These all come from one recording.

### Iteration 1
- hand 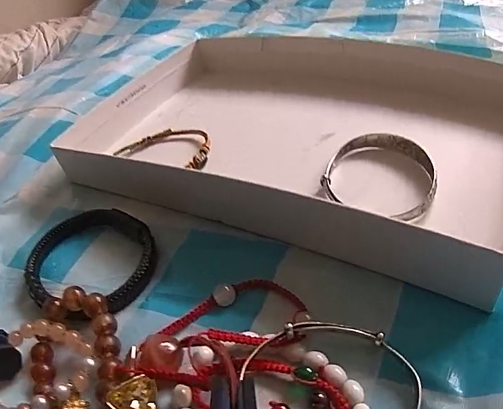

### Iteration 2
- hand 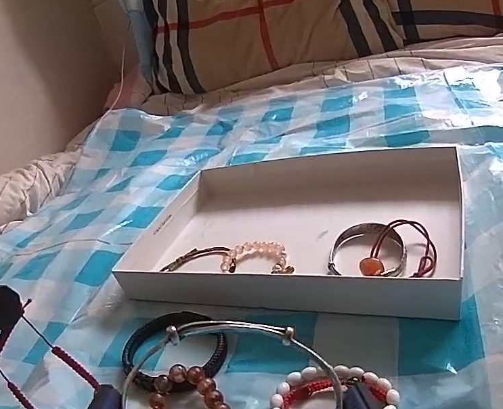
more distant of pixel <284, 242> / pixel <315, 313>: Pixel <284, 242>
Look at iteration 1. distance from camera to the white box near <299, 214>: 18.0 centimetres
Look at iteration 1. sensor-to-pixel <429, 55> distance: 26.5 centimetres
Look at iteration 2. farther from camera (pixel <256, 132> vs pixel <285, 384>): Pixel <256, 132>
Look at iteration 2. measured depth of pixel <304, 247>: 35.4 centimetres
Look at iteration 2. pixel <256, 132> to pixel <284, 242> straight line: 39.4 centimetres
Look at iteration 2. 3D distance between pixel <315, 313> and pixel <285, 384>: 6.4 centimetres
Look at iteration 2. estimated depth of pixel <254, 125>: 75.4 centimetres
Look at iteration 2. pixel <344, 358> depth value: 24.0 centimetres
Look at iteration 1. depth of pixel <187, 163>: 27.2 centimetres
